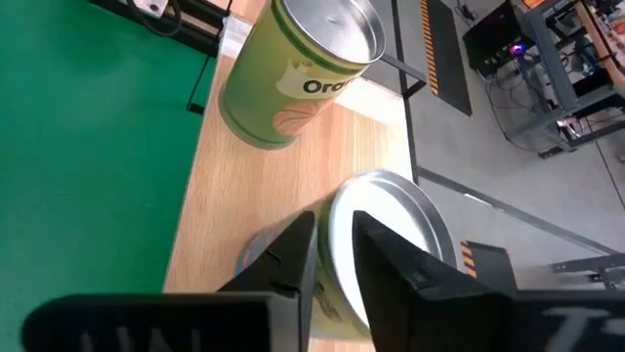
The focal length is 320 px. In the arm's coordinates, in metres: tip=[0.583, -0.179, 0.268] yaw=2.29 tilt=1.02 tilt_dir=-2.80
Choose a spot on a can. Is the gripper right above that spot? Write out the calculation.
Can: at (402, 211)
Going straight down, the gripper lands at: (339, 227)
Offset right in the picture: about 0.036 m
Offset up in the picture: about 0.017 m
Picture right, in the arm's axes = (cos(yaw), sin(yaw)) = (cos(2.29), sin(2.29)) = (-0.659, 0.752)
Picture up, in the arm's axes = (-sin(yaw), cos(yaw)) = (-0.752, -0.659)
Move = offset right * picture right + offset up * picture up = 0.036 * (-0.659, 0.752) + 0.017 * (-0.752, -0.659) = (-0.037, 0.016) m
New position = tip + move = (0.583, -0.179) + (-0.037, 0.016) = (0.546, -0.163) m
Distance to move = sqrt((-0.037)^2 + 0.016^2) = 0.040 m
Lined up (within 0.02 m)? 0.040 >= 0.02, so no
